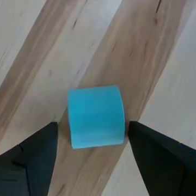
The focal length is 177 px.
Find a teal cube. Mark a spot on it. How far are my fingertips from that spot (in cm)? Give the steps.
Where the fingertips would meet: pixel (96, 128), depth: about 10.9 cm
Teal cube: pixel (96, 116), depth: about 9.6 cm
Forward = object depth - fingertip depth = 9.6 - 10.9 = -1.3 cm
Right of the fingertips: about -0.1 cm
Down from the fingertips: about -0.9 cm
Distance = sqrt(forward^2 + right^2 + down^2) = sqrt((-1.3)^2 + (-0.1)^2 + (-0.9)^2) = 1.6 cm
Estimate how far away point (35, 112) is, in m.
0.11
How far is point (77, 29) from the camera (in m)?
0.11
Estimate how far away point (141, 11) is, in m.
0.11
